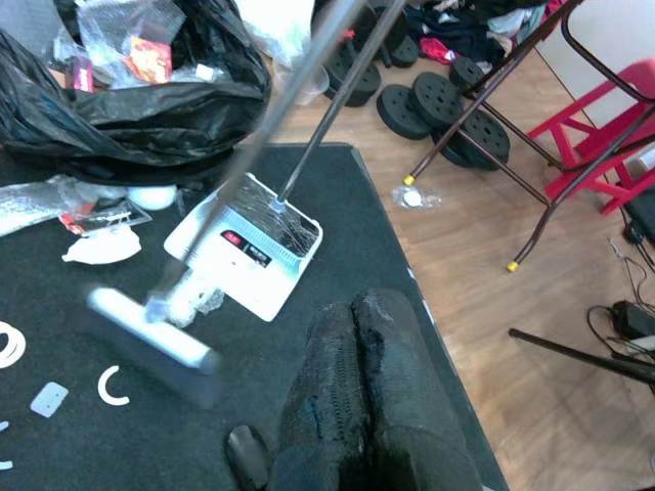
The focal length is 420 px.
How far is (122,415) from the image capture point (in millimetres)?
634

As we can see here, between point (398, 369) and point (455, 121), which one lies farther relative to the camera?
point (455, 121)

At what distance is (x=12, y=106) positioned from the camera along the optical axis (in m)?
0.554

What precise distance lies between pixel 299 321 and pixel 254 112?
42.3cm

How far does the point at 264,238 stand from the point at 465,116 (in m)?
0.708

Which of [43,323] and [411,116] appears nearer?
[43,323]

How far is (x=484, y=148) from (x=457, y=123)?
0.112 m

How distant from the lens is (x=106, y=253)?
695 millimetres

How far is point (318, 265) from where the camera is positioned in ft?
2.996

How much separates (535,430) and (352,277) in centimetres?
58.0

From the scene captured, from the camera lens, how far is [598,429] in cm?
106.1

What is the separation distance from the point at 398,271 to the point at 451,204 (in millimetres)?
343

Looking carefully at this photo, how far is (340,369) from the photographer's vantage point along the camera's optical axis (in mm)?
69

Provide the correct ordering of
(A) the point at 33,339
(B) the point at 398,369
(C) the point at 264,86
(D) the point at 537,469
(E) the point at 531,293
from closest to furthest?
(B) the point at 398,369
(A) the point at 33,339
(C) the point at 264,86
(D) the point at 537,469
(E) the point at 531,293

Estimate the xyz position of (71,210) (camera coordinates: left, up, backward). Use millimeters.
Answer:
(456, 60, -713)

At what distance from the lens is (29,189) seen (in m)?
0.706

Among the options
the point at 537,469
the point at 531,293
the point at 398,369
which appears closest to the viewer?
the point at 398,369

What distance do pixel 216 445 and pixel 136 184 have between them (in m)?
0.465

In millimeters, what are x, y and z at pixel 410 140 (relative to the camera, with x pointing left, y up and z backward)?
(-243, 321, -1271)

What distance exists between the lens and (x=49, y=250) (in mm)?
692

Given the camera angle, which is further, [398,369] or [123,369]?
[123,369]

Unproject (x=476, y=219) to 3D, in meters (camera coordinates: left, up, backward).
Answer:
(-0.433, 0.075, -1.236)

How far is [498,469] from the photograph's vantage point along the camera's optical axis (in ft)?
2.934
